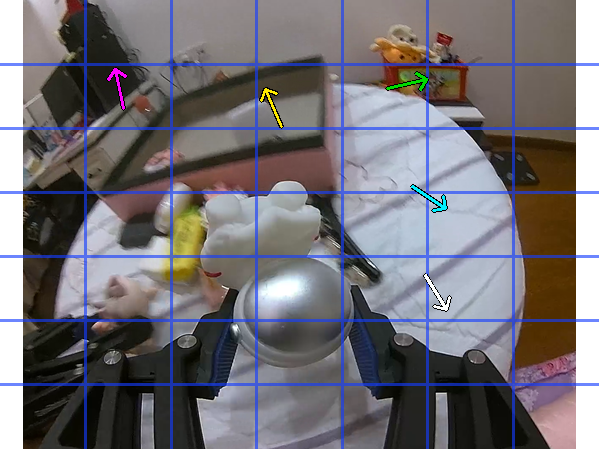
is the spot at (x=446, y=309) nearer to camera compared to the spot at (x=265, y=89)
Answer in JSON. {"result": true}
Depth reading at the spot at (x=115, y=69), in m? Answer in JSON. {"result_m": 0.848}
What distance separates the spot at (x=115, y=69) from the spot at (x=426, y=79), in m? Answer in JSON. {"result_m": 1.384}
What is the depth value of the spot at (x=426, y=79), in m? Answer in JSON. {"result_m": 0.784}
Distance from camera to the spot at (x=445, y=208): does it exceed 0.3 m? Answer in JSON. {"result": false}
